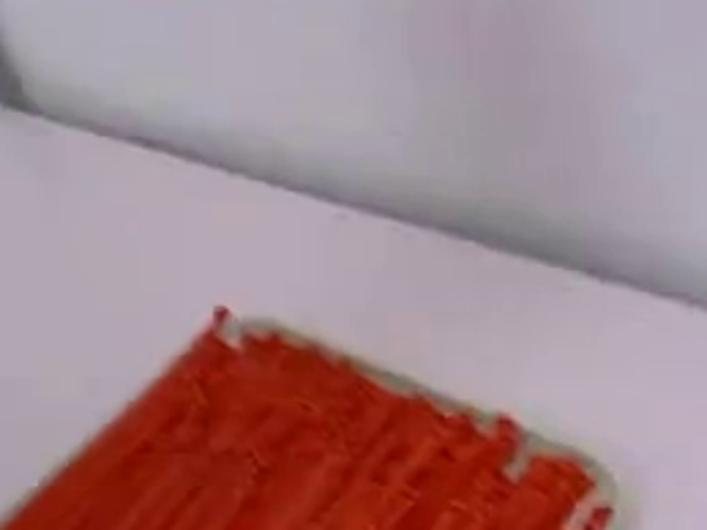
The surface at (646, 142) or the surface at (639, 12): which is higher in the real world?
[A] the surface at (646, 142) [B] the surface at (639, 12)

[B] the surface at (639, 12)

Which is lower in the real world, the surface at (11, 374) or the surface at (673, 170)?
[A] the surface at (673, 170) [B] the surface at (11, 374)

[B] the surface at (11, 374)

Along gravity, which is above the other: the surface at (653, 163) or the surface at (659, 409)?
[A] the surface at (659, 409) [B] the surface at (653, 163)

[B] the surface at (653, 163)

